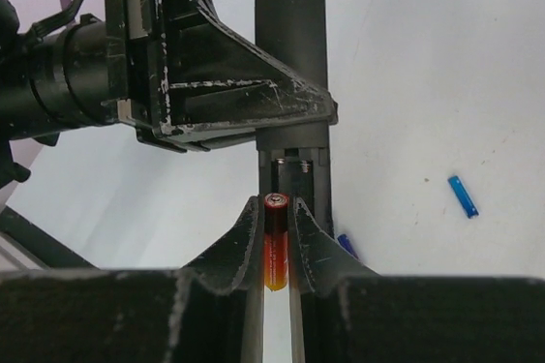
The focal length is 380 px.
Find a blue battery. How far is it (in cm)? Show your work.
Location: (457, 186)
Edges: (452, 176), (473, 215)
Span in the image = √((473 - 452)² + (215 - 176)²) = 44 px
Actual span ≈ 4.2 cm
Distance from the camera = focal length · actual span / span in the image = 380 · 4.2 / 44 = 36.3 cm
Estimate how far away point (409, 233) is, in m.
0.374
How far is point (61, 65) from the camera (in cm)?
19.8
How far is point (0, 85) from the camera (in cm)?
20.5
